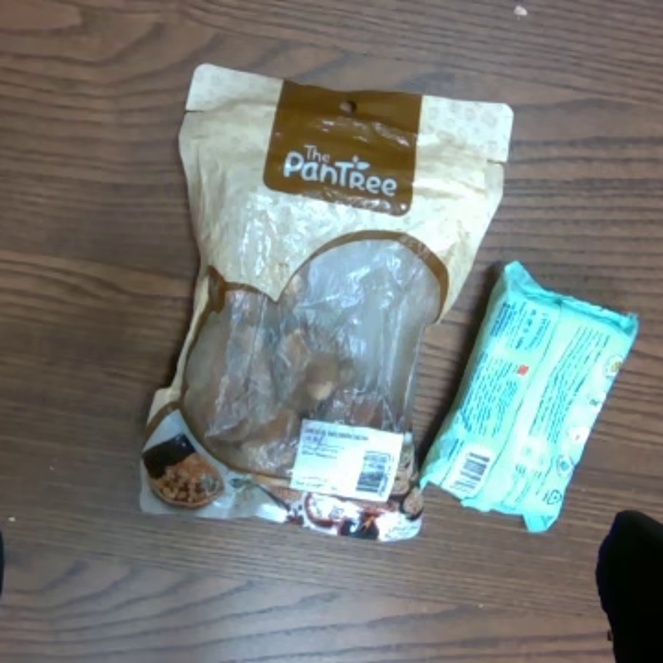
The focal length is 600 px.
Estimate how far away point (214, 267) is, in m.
0.281
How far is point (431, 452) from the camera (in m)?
0.311
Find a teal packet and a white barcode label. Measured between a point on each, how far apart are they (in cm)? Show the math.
Teal packet: pixel (555, 341), depth ≈ 29.2 cm
White barcode label: pixel (465, 485), depth ≈ 30.6 cm
Offset in the image plane ≈ 8.4 cm
Depth offset = 30.6 − 29.2 = 1.4 cm
Total distance = √(offset in the image plane² + depth offset²) = √(8.4² + 1.4²) = 8.5 cm
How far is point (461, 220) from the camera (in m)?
0.288
